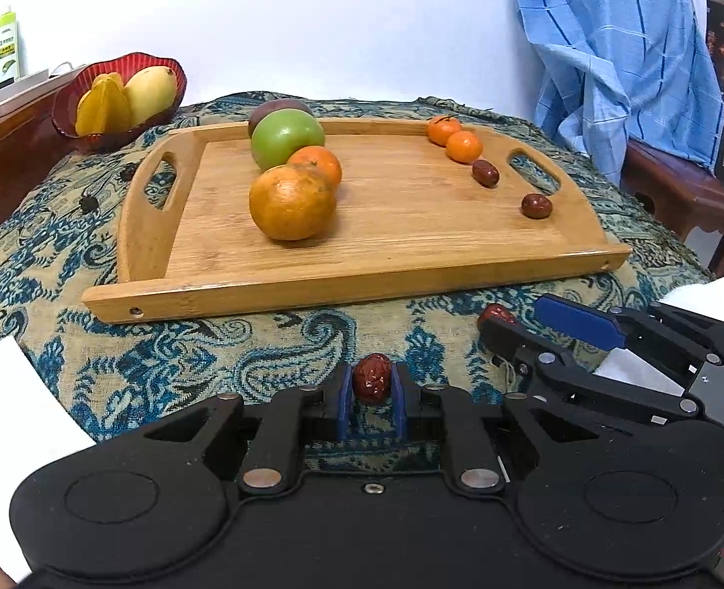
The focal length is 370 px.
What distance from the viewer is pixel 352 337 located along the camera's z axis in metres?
0.199

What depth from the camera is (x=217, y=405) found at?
0.291 feet

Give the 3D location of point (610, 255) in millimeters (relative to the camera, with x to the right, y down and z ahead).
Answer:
(189, -28, 235)

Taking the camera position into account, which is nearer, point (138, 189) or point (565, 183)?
point (138, 189)

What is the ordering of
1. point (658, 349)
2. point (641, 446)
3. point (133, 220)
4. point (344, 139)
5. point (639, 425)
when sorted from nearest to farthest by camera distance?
point (641, 446)
point (639, 425)
point (658, 349)
point (133, 220)
point (344, 139)

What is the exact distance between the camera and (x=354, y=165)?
1.052 feet

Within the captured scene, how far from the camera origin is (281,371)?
17.9cm

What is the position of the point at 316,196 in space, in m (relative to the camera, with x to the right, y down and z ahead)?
(-0.025, -0.054, 0.201)

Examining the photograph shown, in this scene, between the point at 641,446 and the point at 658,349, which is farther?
the point at 658,349

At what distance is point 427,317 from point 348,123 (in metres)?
0.258

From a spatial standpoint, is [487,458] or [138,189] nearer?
[487,458]

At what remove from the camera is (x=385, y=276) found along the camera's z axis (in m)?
0.197

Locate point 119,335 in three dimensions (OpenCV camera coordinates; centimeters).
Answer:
(-13.8, 2.4, 17.8)

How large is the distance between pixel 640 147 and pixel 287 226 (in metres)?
0.802

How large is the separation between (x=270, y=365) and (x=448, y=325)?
101 mm

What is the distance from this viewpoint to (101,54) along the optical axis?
1.565 feet

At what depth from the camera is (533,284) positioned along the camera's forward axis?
23.9cm

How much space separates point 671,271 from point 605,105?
413 mm

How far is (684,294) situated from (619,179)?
1.587 ft

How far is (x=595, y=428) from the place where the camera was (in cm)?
7.1

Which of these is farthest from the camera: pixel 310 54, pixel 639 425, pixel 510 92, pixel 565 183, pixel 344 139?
pixel 510 92

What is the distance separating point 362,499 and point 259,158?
263mm

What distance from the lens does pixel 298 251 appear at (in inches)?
8.91
